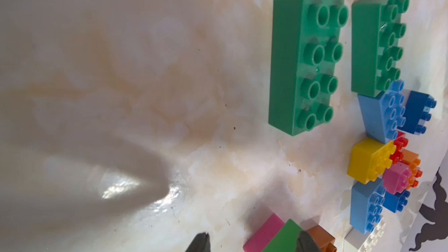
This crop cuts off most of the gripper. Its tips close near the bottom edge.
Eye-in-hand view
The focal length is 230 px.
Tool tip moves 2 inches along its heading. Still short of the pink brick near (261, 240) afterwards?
Nope
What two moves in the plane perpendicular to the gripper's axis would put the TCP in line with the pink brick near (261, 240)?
0.3 inches right, then 1.9 inches down
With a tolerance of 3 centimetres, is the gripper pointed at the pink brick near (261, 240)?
Nope
